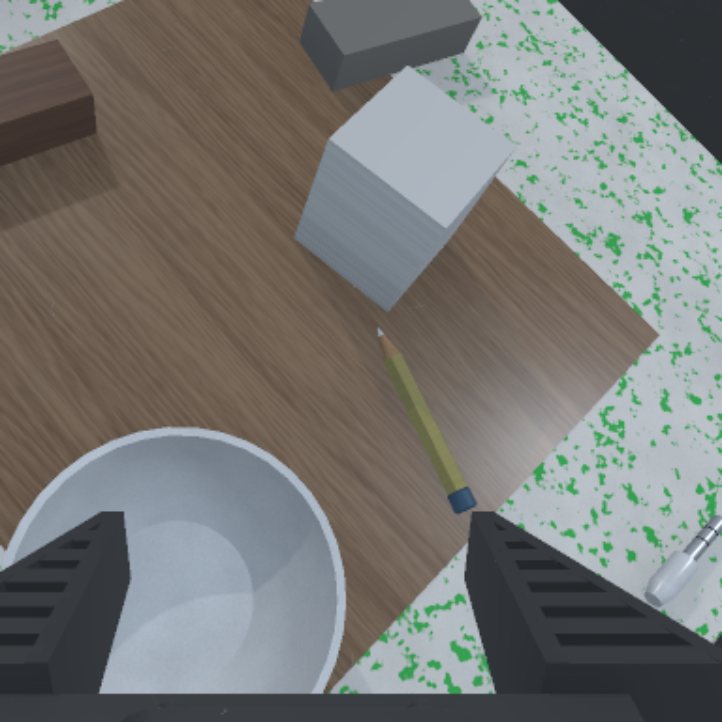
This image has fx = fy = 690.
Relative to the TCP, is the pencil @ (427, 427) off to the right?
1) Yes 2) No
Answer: 1
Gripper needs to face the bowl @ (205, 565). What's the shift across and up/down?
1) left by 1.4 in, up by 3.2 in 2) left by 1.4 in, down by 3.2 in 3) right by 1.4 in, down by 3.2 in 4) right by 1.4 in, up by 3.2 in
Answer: 2
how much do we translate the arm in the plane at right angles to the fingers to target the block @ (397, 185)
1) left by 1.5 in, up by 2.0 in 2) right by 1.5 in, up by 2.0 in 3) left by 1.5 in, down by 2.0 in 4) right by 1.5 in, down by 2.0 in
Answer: 2
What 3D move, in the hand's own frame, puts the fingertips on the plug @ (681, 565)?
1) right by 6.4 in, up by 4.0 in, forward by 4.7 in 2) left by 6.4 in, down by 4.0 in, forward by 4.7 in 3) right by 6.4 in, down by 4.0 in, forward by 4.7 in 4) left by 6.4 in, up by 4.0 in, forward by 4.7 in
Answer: 3
